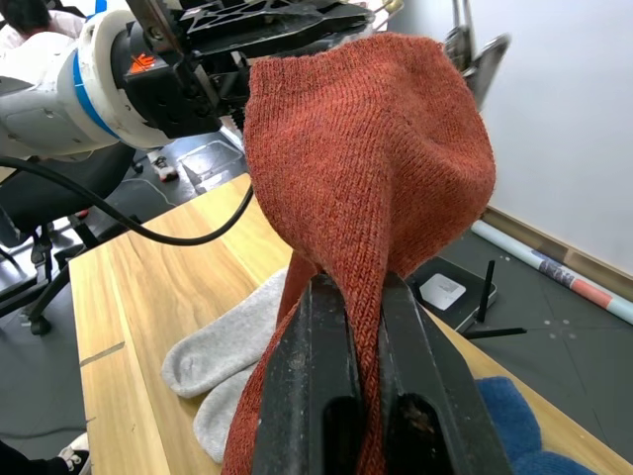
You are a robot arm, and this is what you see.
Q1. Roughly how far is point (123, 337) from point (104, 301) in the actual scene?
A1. Somewhere around 8.4 cm.

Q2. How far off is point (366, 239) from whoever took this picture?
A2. It's 7.7 cm away.

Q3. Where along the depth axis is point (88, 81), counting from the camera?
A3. It's 19.3 cm away.

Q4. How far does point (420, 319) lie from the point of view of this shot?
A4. Somewhere near 6.8 cm.

